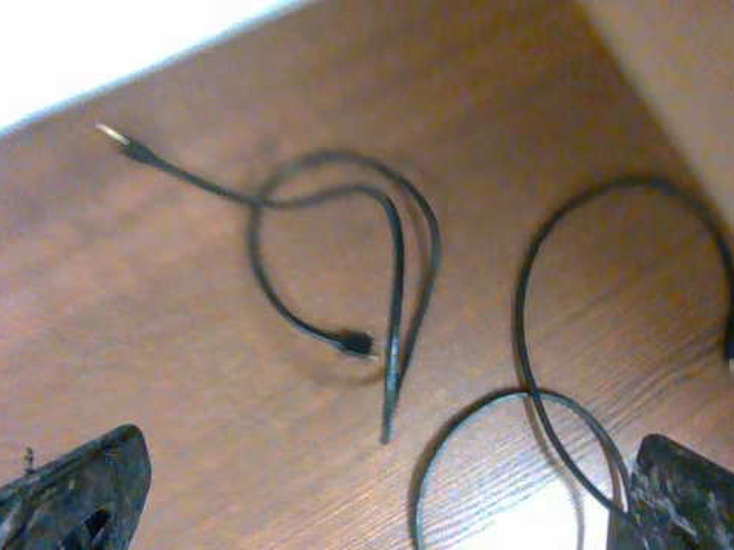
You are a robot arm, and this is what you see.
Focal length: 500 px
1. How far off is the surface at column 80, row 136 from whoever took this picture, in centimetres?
Close to 37.3 cm.
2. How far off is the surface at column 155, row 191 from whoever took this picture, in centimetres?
Close to 36.9 cm.
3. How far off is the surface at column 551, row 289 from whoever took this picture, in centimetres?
Close to 37.4 cm.
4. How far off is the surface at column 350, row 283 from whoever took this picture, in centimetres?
Close to 36.6 cm.
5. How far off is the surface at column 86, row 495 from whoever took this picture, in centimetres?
Close to 7.8 cm.
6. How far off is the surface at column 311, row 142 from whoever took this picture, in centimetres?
Close to 38.4 cm.
